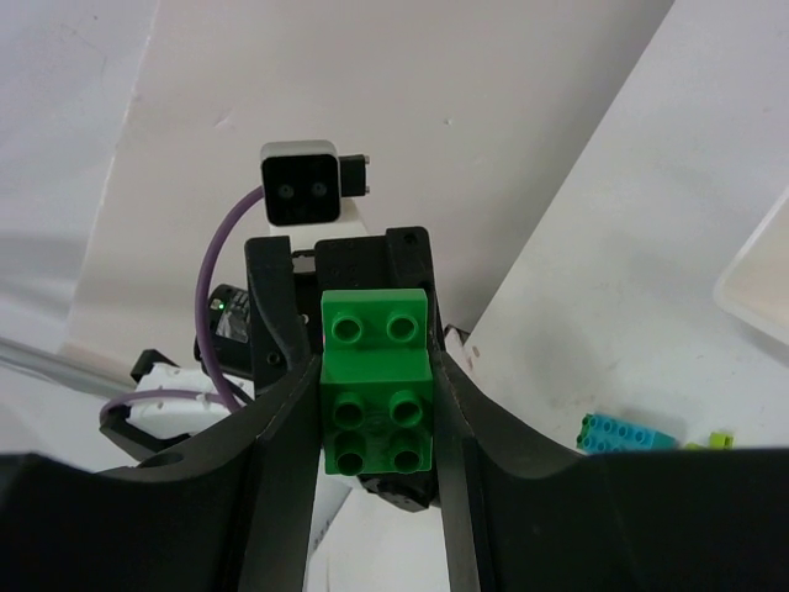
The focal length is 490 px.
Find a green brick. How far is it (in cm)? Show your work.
Location: (376, 376)
Edge pixels: (376, 290), (376, 471)
Span in pixels = 471 - 290 = 181 px
Actual span ≈ 5.3 cm
Distance = focal length × actual span / span in pixels = 490 × 5.3 / 181 = 14.3 cm
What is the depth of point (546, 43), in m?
0.632
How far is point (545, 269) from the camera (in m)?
0.601
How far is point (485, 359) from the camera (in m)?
0.654
